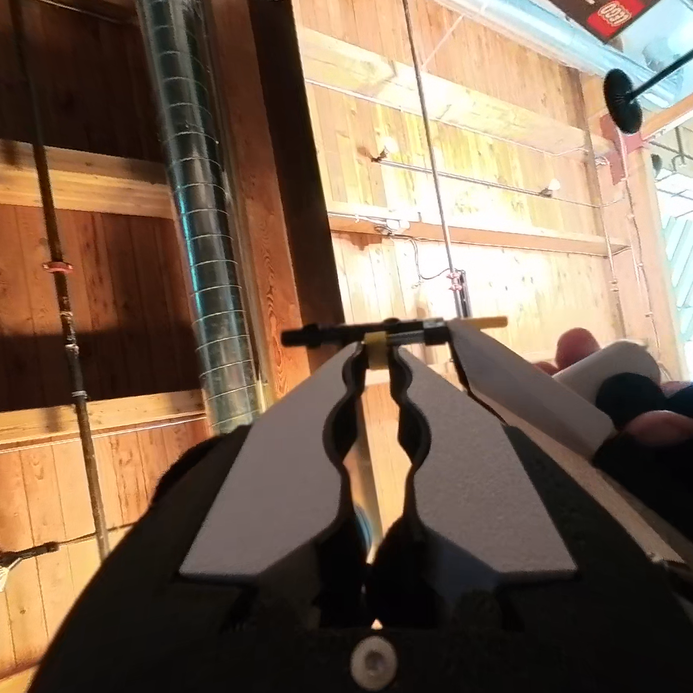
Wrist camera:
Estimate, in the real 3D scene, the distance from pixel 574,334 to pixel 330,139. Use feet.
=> Approximately 11.9 ft
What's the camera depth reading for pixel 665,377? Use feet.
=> Approximately 14.3 ft
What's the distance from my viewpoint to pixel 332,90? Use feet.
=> Approximately 11.6 ft
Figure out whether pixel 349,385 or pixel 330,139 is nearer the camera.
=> Pixel 349,385
